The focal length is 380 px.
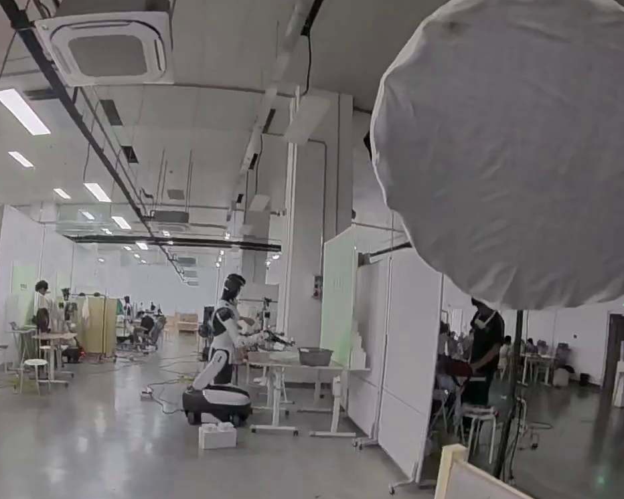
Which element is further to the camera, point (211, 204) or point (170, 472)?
point (211, 204)

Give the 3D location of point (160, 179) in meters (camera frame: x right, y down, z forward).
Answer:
(-3.066, -1.574, 7.536)

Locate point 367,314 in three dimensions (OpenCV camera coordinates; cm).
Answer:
(58.4, 65.8, 394.1)

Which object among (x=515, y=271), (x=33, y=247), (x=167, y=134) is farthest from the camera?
(x=167, y=134)

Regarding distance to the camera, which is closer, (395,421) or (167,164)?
(395,421)

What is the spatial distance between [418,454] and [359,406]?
4.610 feet

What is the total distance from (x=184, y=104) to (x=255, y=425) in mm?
5690

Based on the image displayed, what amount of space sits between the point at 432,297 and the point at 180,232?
5816 millimetres

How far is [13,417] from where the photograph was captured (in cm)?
285.8

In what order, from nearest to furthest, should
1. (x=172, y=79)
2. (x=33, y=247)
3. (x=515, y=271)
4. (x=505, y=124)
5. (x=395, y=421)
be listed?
(x=505, y=124), (x=515, y=271), (x=395, y=421), (x=172, y=79), (x=33, y=247)

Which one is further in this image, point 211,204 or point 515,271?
point 211,204

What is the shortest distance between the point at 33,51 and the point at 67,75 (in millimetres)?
573

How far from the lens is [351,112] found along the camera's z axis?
6.807 metres

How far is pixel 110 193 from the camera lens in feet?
22.271

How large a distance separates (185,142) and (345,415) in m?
6.107

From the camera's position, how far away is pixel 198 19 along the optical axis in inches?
183.53

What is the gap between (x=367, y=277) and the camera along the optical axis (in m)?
4.016

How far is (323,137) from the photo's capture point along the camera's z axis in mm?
6555

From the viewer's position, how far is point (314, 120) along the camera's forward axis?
442.7 centimetres

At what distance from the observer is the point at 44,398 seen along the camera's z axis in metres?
3.696

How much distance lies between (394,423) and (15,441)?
3354mm

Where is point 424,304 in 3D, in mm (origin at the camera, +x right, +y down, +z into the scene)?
(815, 369, 2684)

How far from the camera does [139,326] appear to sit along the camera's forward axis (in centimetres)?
620.2
